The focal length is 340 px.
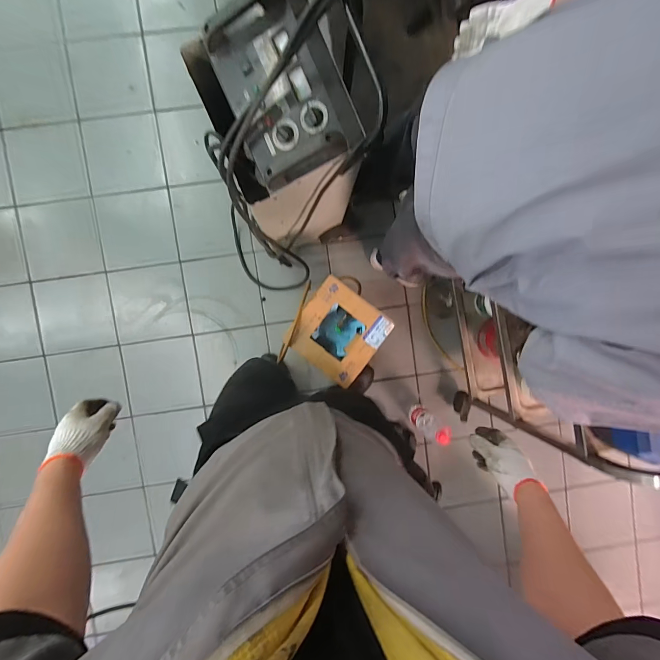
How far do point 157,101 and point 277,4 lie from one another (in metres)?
0.952

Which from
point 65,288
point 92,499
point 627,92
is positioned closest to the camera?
point 627,92

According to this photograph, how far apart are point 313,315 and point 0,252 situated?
4.329 feet

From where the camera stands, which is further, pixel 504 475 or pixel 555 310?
pixel 504 475

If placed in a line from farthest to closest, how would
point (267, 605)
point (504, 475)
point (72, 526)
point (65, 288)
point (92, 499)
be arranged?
1. point (65, 288)
2. point (92, 499)
3. point (504, 475)
4. point (72, 526)
5. point (267, 605)

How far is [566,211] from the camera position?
0.393 m

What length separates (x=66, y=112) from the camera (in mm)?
1332

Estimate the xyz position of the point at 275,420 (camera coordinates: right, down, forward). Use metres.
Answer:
(-0.069, 0.115, 0.429)

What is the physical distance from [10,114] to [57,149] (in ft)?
0.716

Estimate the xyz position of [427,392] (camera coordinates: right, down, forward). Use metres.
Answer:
(0.428, 0.275, 1.494)

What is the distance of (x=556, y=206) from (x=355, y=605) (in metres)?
0.448

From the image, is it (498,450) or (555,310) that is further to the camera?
(498,450)

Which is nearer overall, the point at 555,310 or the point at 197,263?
the point at 555,310

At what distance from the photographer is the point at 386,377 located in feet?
4.850

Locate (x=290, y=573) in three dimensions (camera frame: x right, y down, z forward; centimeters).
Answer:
(-2.3, 14.3, 19.9)

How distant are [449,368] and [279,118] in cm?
116.0

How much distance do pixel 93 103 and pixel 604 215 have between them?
1.755 metres

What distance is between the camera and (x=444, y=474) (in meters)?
1.451

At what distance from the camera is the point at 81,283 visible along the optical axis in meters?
1.354

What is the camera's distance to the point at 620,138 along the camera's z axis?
13.30 inches

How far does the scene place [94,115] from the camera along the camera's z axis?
1347 mm

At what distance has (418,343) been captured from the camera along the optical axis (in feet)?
4.891

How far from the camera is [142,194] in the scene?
1393 mm
